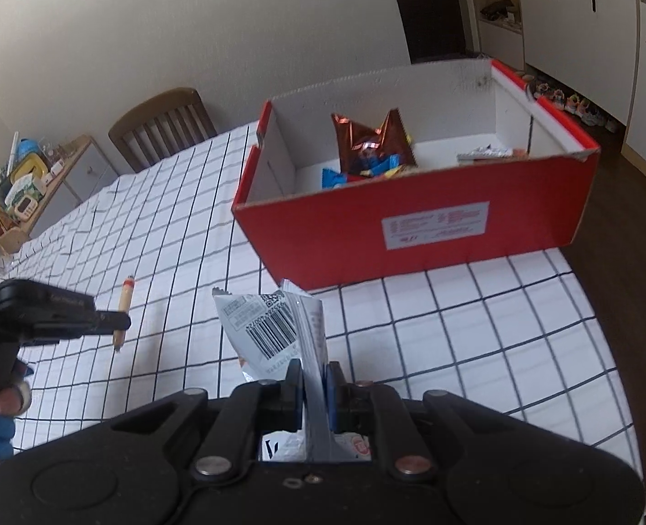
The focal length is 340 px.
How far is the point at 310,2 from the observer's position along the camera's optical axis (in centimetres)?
92.9

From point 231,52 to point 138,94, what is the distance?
1.276 ft

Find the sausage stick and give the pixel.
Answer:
(123, 311)

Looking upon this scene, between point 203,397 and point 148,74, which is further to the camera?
point 148,74

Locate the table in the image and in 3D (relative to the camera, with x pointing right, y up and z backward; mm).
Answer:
(459,325), at (106, -47, -246)

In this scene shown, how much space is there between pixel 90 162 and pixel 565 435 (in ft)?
4.91

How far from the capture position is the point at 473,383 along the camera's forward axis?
0.21 metres

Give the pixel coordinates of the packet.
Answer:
(277, 329)

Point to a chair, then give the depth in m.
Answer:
(163, 127), 1.147 m

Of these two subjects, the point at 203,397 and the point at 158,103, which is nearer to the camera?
the point at 203,397

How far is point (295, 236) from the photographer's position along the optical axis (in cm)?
25.1

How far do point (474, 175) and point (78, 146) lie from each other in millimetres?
1456

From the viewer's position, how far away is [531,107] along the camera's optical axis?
258 millimetres

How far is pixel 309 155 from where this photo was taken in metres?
0.43

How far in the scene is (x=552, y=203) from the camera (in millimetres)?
218

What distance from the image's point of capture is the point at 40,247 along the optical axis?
2.015 ft

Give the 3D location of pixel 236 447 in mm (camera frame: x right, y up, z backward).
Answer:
(-18, -37, -60)

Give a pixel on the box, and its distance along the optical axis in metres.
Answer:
(418, 234), 0.249 metres

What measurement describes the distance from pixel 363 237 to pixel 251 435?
0.20 m

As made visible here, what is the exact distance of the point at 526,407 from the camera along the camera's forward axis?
0.620ft

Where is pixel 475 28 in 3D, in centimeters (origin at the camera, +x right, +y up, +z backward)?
(129.1, 201.5, -216.0)

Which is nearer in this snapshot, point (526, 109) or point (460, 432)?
point (460, 432)
